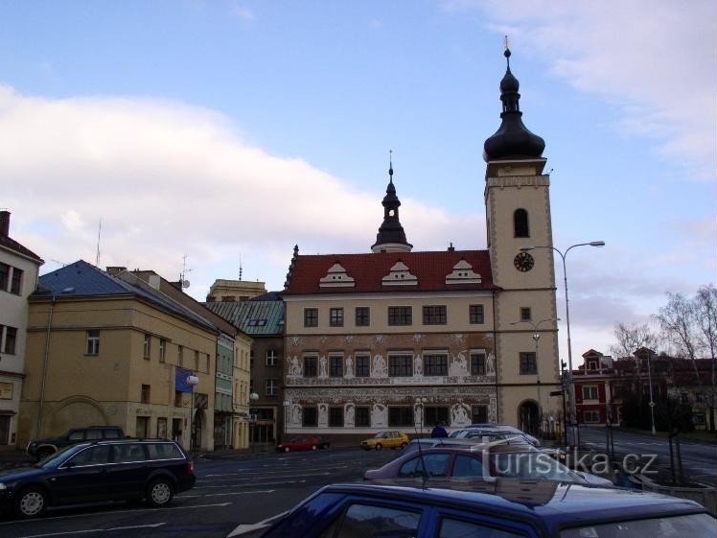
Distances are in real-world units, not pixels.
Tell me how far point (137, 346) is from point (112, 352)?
4.61ft

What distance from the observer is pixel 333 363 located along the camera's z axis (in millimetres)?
66125

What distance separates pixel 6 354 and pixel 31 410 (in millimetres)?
3501

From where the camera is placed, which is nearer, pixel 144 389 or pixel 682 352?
pixel 144 389

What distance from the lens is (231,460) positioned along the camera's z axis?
133 feet

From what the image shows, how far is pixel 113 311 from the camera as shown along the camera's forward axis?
4091cm

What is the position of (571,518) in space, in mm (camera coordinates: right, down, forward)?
(1090, 1273, 3660)

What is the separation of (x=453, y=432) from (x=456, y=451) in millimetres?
15406

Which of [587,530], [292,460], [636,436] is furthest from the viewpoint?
[636,436]

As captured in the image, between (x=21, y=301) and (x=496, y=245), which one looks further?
(x=496, y=245)

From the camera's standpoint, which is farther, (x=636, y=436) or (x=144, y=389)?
(x=636, y=436)

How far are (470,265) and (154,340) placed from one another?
3315 centimetres

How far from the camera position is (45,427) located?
40188mm

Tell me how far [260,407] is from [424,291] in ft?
70.9

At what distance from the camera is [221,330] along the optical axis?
5744 centimetres

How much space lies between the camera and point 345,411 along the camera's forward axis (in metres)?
64.9

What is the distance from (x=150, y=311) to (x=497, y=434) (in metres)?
26.8

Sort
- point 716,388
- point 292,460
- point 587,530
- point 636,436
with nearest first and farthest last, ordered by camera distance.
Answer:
point 587,530 → point 292,460 → point 716,388 → point 636,436

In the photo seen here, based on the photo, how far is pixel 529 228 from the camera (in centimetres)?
6612

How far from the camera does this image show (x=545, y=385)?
62.2 m

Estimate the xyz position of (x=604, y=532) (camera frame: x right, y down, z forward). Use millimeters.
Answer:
(1269, 1360, 3697)

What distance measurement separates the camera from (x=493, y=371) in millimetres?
63405

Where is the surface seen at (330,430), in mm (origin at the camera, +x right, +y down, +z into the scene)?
(-2557, 14584, 64875)
